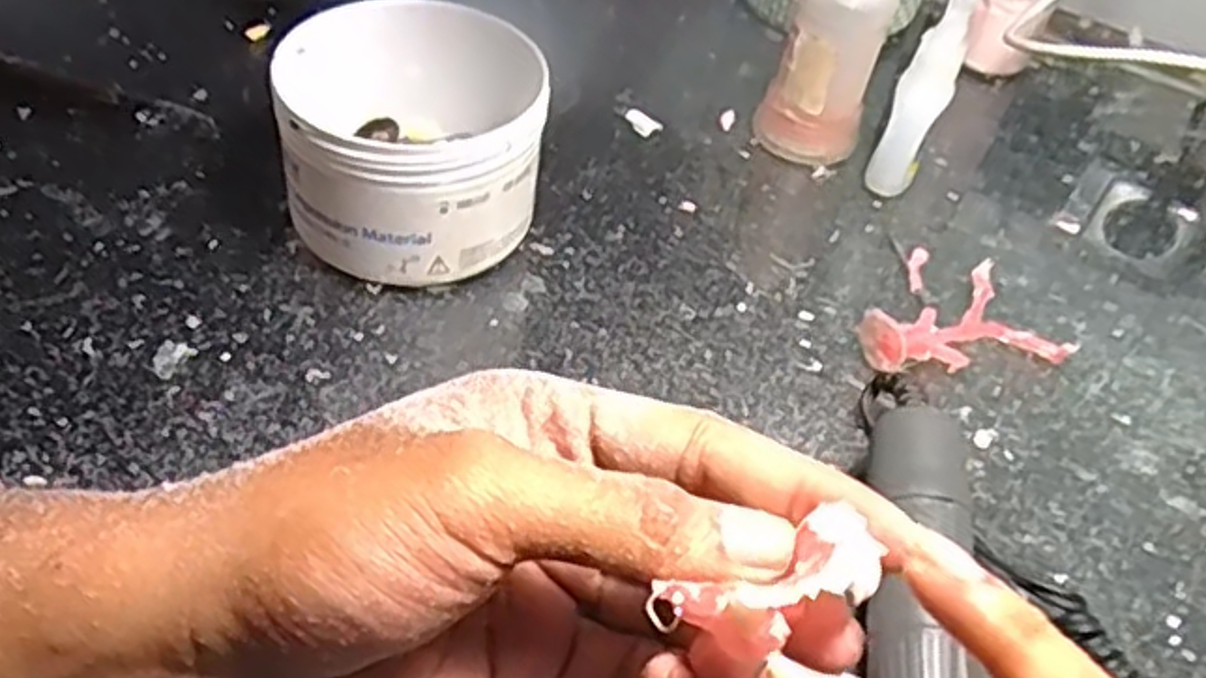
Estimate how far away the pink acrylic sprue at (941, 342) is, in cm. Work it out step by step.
Opposite edges: (862, 353), (1078, 348)
Real span: about 7.5 cm
Span in the image = sqrt((1078 - 862)^2 + (353 - 348)^2) = 216 px
Focal length: about 1040 px
Distance = focal length * real span / span in the image = 1040 * 7.5 / 216 = 36.1 cm
